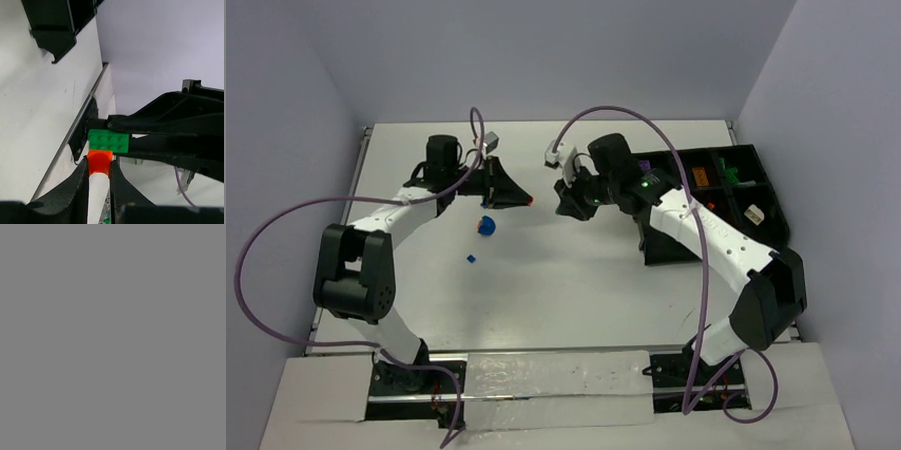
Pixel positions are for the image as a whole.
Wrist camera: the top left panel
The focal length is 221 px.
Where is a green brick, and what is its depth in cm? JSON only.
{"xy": [108, 141], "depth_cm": 17.7}
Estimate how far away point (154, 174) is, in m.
1.353
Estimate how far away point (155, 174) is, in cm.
134.5
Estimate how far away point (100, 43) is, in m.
0.744
